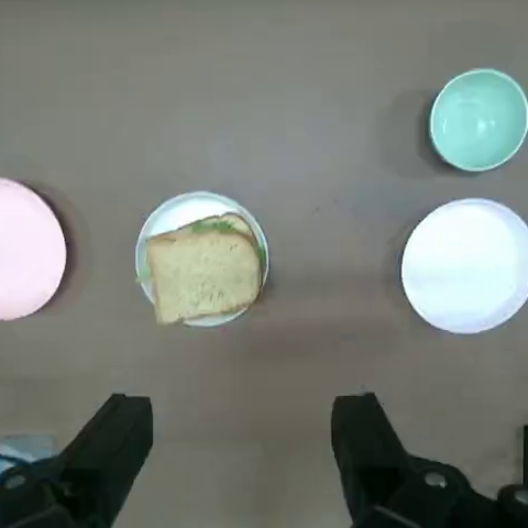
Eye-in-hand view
**Question:** Does the left half of the photo contain less or more of the white plate at pixel (470, 255) than the right half?
**Answer:** Less.

**Question:** If the image centre were the origin and the x-axis pointed left, would the white plate at pixel (470, 255)'s x value be positive or negative?
**Answer:** Negative.

